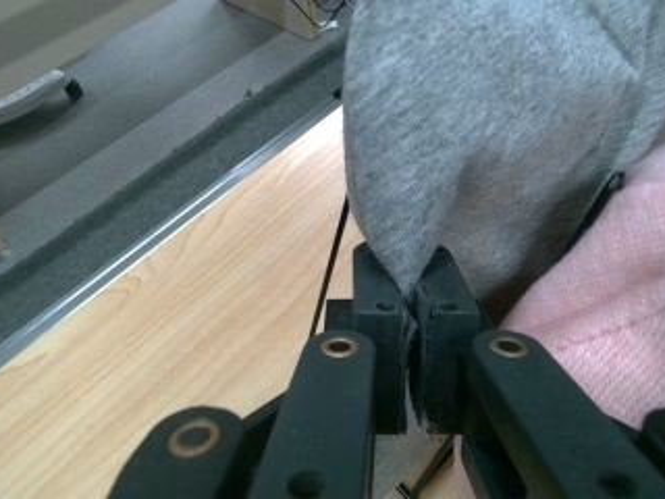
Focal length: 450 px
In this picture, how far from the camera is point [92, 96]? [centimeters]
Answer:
155.7 centimeters
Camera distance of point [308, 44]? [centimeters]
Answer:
155.3 centimeters
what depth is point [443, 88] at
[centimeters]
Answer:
8.3 centimeters
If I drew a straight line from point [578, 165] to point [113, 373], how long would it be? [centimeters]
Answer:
31.5 centimeters
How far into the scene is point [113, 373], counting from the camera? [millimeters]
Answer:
318 millimeters
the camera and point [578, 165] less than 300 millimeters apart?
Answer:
yes
